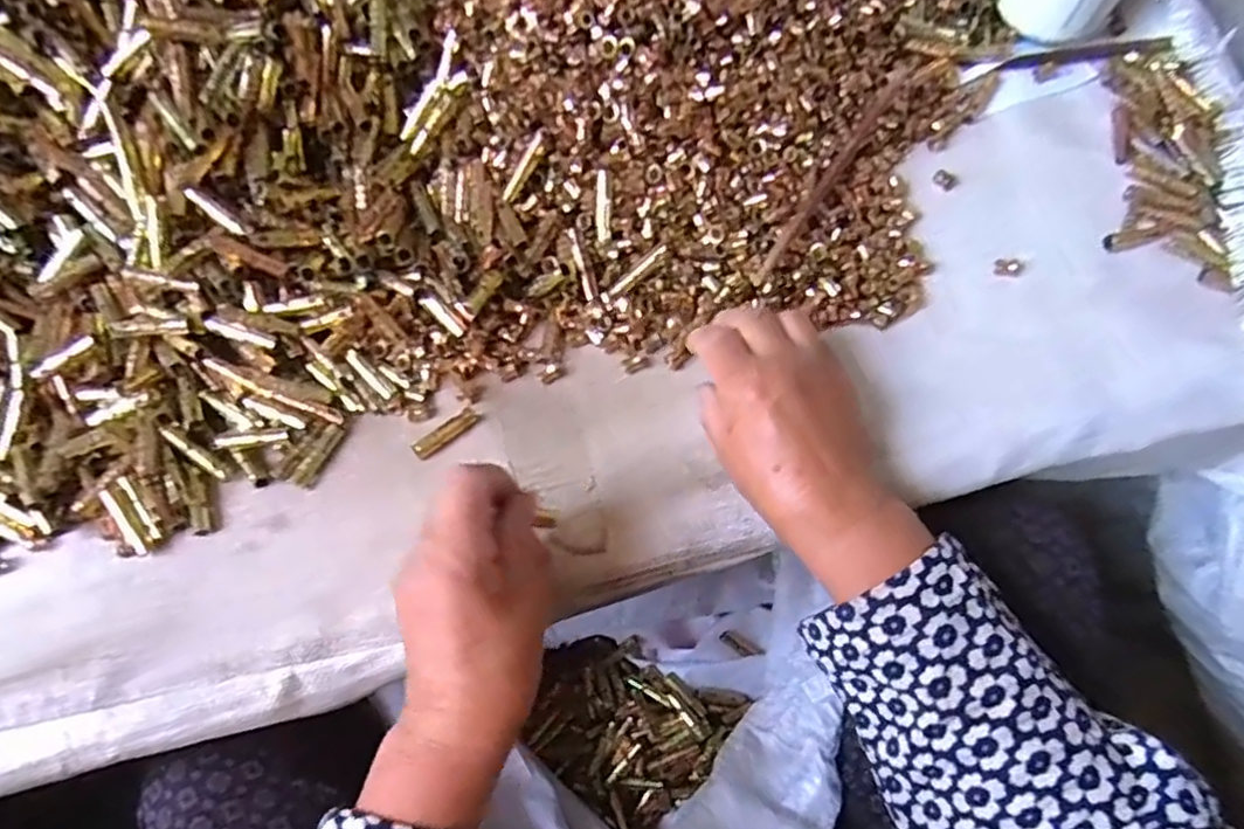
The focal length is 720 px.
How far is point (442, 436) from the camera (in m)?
0.40
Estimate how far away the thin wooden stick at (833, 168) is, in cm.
42.2
